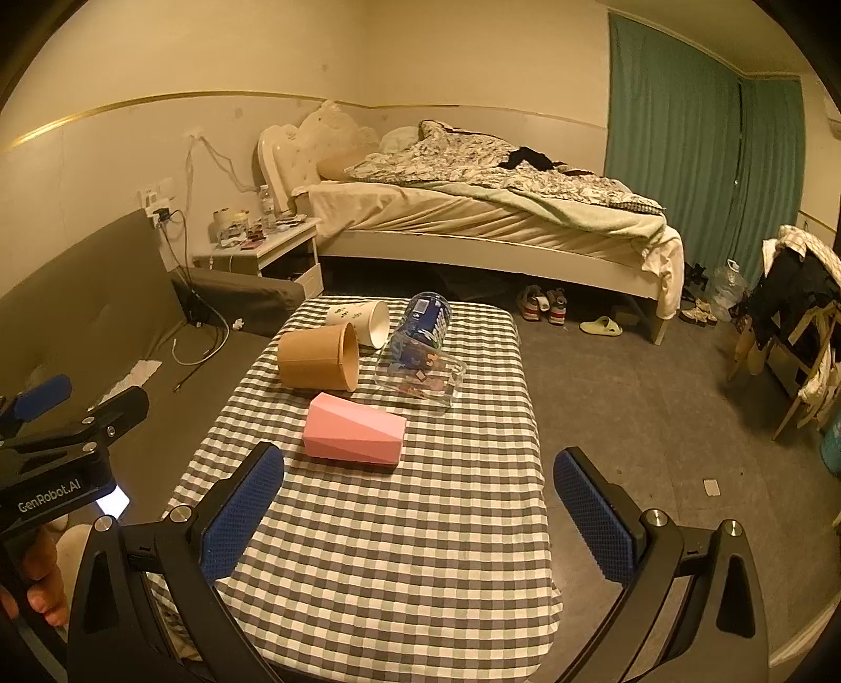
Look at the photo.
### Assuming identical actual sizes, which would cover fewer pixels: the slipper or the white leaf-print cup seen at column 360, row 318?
The slipper.

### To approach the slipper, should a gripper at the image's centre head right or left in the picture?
Right.

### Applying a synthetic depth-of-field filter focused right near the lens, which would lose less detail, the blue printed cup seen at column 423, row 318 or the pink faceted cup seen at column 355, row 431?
The pink faceted cup.

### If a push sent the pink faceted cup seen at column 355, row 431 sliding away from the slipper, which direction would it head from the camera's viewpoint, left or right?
Left.

